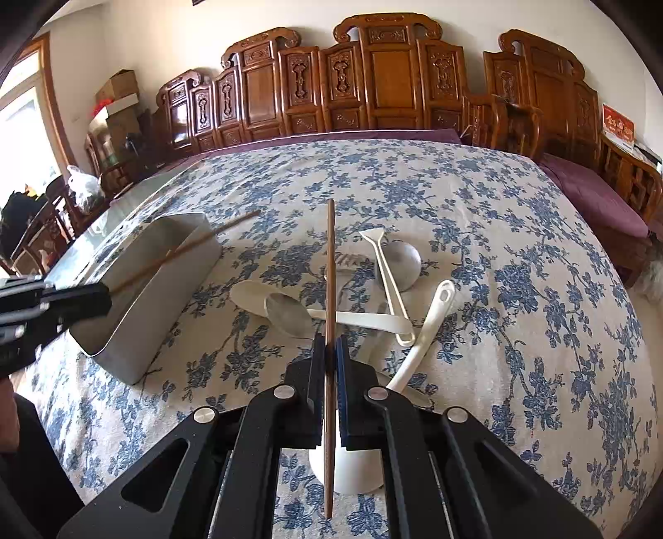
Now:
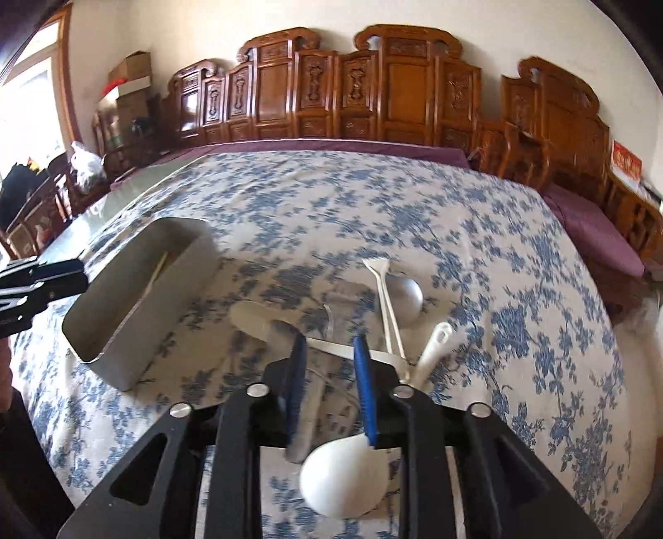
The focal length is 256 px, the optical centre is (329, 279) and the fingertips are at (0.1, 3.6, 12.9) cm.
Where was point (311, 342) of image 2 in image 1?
[312, 312]
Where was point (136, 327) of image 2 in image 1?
[140, 319]
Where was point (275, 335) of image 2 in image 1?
[277, 311]
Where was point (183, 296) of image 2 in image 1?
[186, 287]
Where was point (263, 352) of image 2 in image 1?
[266, 328]
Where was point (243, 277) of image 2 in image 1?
[243, 262]
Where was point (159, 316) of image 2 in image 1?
[163, 307]
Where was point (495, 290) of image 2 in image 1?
[496, 249]
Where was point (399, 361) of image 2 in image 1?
[402, 323]
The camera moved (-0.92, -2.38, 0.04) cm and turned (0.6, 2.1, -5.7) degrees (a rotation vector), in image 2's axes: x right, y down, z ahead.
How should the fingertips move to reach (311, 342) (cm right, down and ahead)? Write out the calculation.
In image 1: (312, 312)
Lens distortion: small
With the camera's turn undone = (312, 312) rotated by (-0.6, -2.1, 5.7) degrees = (299, 313)
Shift in y = 313 - 342 = -29 px
Pixels from centre = 313 - 279 = 34 px
Depth = (focal length * move down - pixels from centre * move ahead) / shift = (256 * (-2.38) - 34 * 0.04) / (-29) = (-609.28 - 1.36) / (-29) = -610.64 / (-29) = 21.1 cm
Right of the camera = (x - centre x) * depth / focal length = (311 - 329) * 21.1 / 256 = -1.5 cm
Down from the camera = (y - centre y) * depth / focal length = (342 - 279) * 21.1 / 256 = 5.2 cm
Offset = (right, down, depth) - fingertips = (-1.5, 5.2, 21.1) - (0.1, 3.6, 12.9) = (-1.6, 1.6, 8.2) cm
Is that point where the fingertips would close? no
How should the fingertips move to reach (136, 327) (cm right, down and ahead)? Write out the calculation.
In image 1: (140, 319)
Lens distortion: too large to triangulate
Estimated depth: about 17.7 cm
Right of the camera: about -17.2 cm
Down from the camera: about 4.2 cm
Offset = (right, down, depth) - fingertips = (-17.2, 4.2, 17.7) - (0.1, 3.6, 12.9) = (-17.3, 0.6, 4.8) cm
Is that point where the fingertips would close? no
